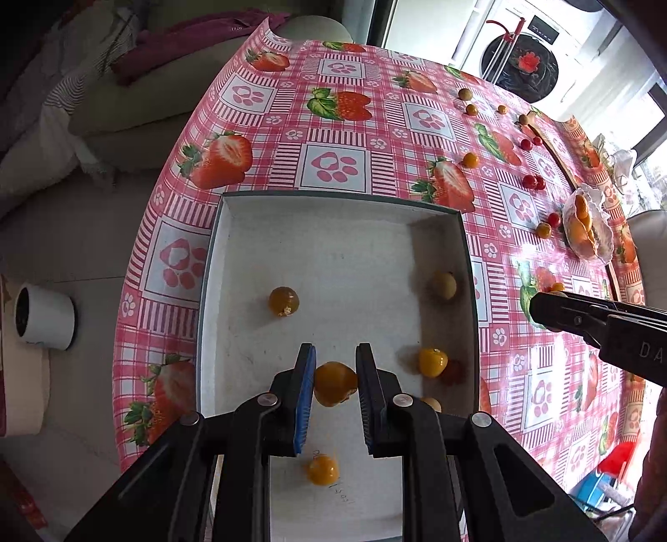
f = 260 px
**How far is the white box at [333, 250] away from the small orange fruit at [333, 383]?
a) 5.3 in
b) 11.2 in
c) 24.1 in**
a

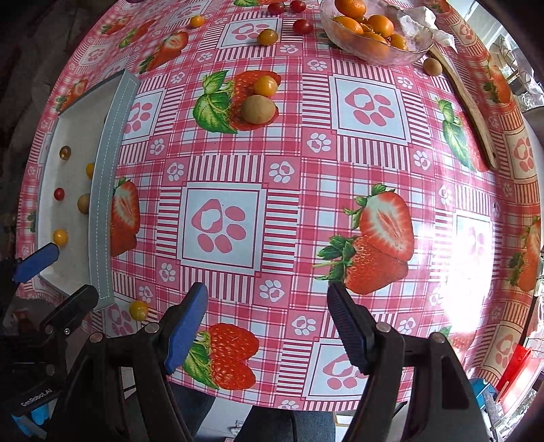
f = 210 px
**How far is the yellow tomato at [265, 86] away from the strawberry-print tablecloth at [306, 204]?
a) 10.7 in
b) 6.8 in
c) 4.3 in
d) 16.7 in**
c

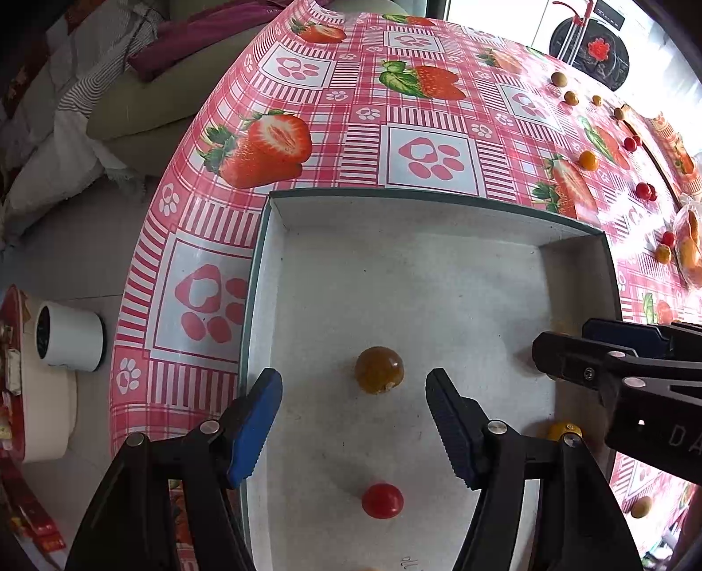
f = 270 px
**How far is the white tray at [440, 283] away from the surface at [366, 410]?
a) 10.9 in
b) 5.8 in
c) 20.3 in
d) 3.1 in**
d

